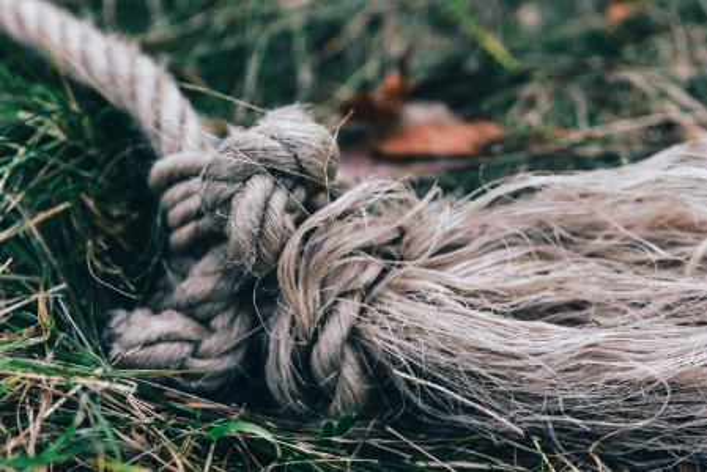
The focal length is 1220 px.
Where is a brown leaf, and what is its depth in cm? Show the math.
Pixel: (441, 139)
Endpoints: (377, 147), (503, 132)
Span in pixels = √((503 - 377)² + (147 - 132)²) = 127 px
True span ≈ 6.4 cm
Depth = focal length · true span / span in pixels = 1220 · 6.4 / 127 = 61.5 cm
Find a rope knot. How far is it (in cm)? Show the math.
Pixel: (248, 188)
Endpoints: (170, 232), (334, 140)
Span in pixels = √((334 - 170)² + (232 - 140)²) = 188 px
True span ≈ 7.1 cm
Depth = focal length · true span / span in pixels = 1220 · 7.1 / 188 = 46.1 cm
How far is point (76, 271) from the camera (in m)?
0.505
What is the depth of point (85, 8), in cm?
65.6
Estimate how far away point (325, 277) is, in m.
0.472
